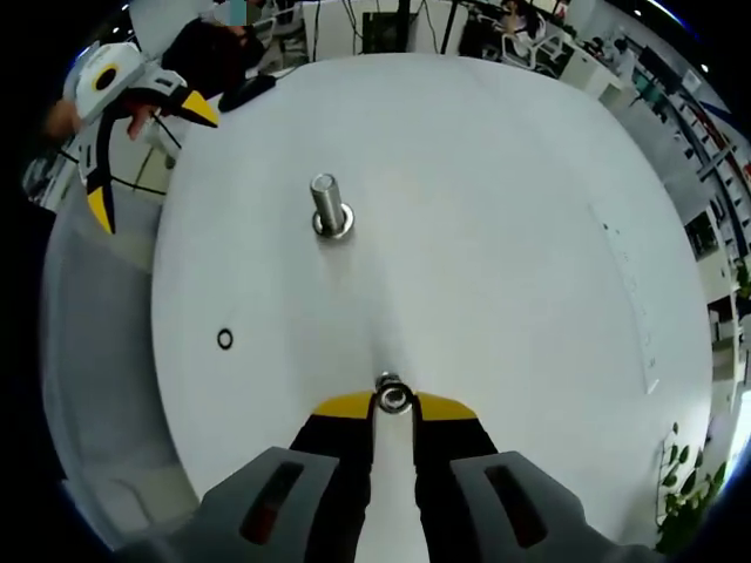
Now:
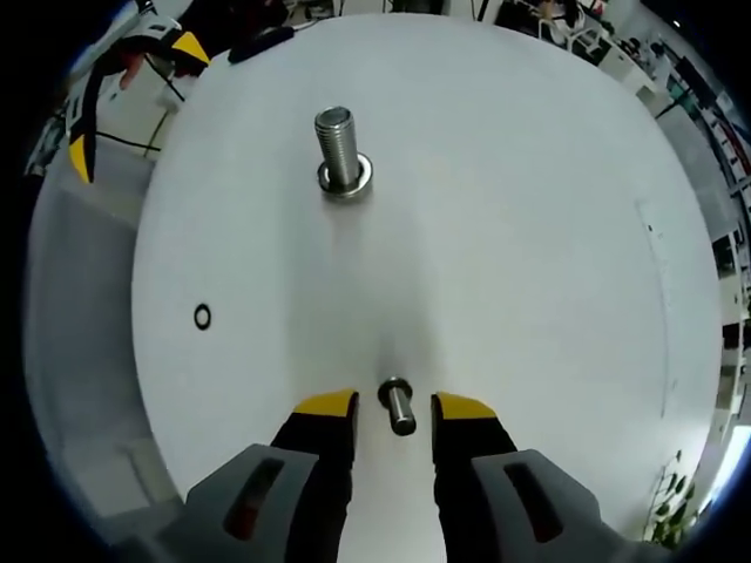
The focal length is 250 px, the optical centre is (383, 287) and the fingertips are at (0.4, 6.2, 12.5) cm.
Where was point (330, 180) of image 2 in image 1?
[322, 226]
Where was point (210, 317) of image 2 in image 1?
[232, 339]
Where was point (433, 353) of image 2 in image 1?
[416, 361]
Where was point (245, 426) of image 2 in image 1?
[266, 432]
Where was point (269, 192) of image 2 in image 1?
[272, 236]
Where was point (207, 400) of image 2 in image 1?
[231, 411]
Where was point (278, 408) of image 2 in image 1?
[295, 414]
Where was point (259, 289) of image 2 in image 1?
[272, 314]
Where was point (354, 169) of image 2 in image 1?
[340, 217]
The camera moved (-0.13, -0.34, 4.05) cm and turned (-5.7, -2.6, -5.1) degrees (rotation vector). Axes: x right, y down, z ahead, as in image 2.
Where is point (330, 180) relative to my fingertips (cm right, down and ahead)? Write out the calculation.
Match in image 1: (322, 226)
Lens distortion: too large to triangulate
Estimated depth ≈ 14.2 cm
Right of the camera ≈ -3.3 cm
Down from the camera ≈ -6.7 cm
From the fingertips = (right, down, depth) - fingertips = (-3.3, -6.7, 14.2) - (0.4, 6.2, 12.5) = (-3.7, -12.9, 1.7) cm
Between the fingers? no
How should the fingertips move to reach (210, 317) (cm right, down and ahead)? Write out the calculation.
Match in image 1: (232, 339)
Lens distortion: too large to triangulate
Estimated depth ≈ 14.5 cm
Right of the camera ≈ -12.3 cm
Down from the camera ≈ 2.2 cm
From the fingertips = (right, down, depth) - fingertips = (-12.3, 2.2, 14.5) - (0.4, 6.2, 12.5) = (-12.7, -4.0, 2.0) cm
Between the fingers? no
